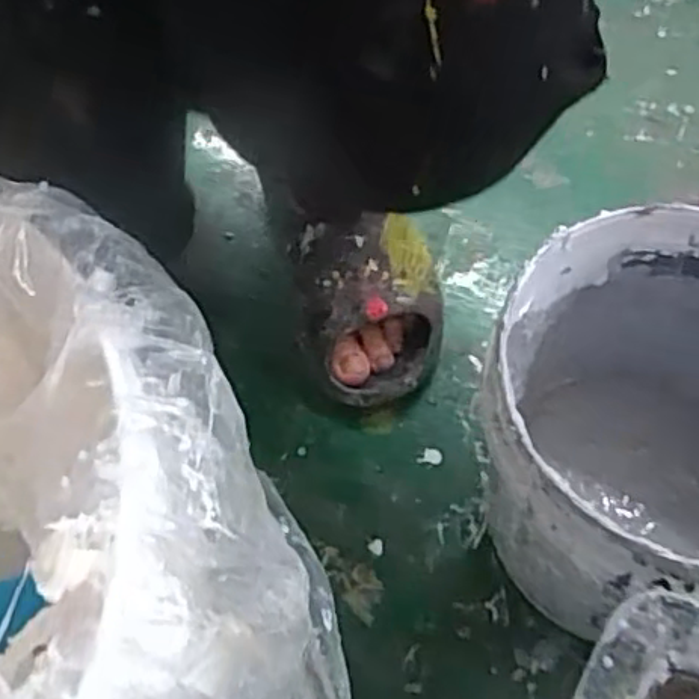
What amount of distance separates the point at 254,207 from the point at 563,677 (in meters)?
0.454

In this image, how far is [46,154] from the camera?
47.9 centimetres

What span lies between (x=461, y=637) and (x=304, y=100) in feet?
1.392

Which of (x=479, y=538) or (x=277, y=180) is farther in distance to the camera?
(x=479, y=538)

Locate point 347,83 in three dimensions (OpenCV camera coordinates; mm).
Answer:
(0, -79, 248)

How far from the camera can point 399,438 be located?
643 mm

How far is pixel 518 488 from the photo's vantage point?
1.455 ft

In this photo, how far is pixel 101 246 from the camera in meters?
0.257

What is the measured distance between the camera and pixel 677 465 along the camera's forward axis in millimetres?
592

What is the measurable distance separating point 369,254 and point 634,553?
325 millimetres

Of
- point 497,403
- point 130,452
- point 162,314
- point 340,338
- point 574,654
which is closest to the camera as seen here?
point 130,452

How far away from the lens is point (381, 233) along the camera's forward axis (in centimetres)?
65.8

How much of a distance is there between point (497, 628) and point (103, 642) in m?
0.416

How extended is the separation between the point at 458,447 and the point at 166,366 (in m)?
0.419

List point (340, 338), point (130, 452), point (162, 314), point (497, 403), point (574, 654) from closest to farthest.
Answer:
point (130, 452) → point (162, 314) → point (497, 403) → point (574, 654) → point (340, 338)

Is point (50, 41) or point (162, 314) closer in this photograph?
point (162, 314)

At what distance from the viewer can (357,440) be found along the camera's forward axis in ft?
2.091

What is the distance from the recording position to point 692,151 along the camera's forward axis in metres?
0.778

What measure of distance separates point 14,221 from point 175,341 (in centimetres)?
6.7

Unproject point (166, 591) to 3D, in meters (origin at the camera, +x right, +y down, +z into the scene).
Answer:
(-0.045, 0.059, 0.218)

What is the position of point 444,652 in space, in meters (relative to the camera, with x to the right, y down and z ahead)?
(0.062, 0.194, 0.569)

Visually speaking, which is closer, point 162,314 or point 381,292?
point 162,314

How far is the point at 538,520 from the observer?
0.434 meters
